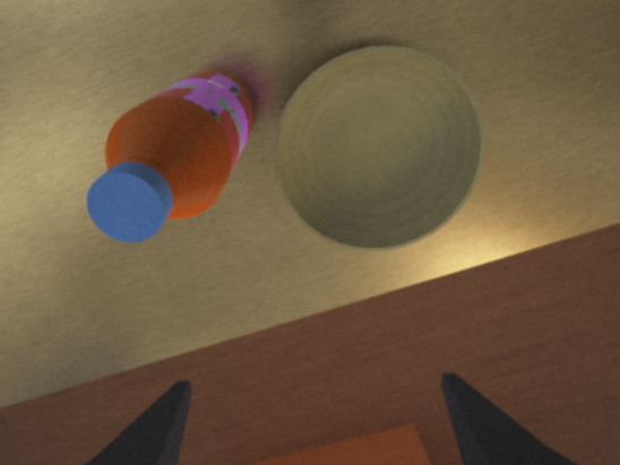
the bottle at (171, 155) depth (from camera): 20 centimeters
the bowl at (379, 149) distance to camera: 35 centimeters
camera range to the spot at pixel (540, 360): 149 centimeters
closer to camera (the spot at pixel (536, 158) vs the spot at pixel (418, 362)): the spot at pixel (536, 158)
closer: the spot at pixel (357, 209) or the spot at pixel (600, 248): the spot at pixel (357, 209)
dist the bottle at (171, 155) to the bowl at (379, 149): 19 centimeters
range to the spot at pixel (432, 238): 39 centimeters
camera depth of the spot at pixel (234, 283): 41 centimeters
